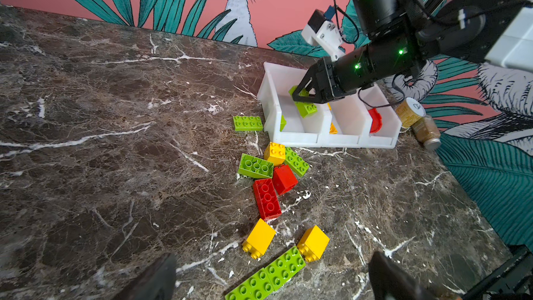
The way the yellow brick at <275, 152> must go, vertically in the frame, to land at the yellow lego at <255, 245> is down.
For the green brick at <257, 168> to line up with the gripper, a person would need to move it in this view to the right.
Compared with the yellow lego at <255, 245>, the jaws are further to the right in the image.
Side of the yellow brick at <275, 152> the gripper is on (as seen in the image): left
The green brick at <257, 168> is the target; the vertical direction the yellow lego at <255, 245> needs to travel in the image is up.
